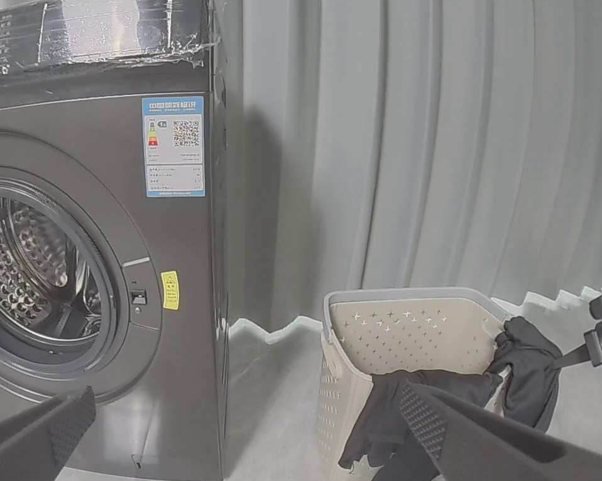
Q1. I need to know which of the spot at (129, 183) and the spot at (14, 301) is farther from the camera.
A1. the spot at (14, 301)

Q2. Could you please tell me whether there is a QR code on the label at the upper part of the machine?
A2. Yes, there is.

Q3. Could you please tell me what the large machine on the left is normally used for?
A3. It is normally used for washing clothes.

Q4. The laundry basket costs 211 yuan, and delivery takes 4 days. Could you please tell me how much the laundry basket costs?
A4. 211 yuan

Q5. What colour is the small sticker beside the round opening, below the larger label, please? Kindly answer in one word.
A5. Yellow

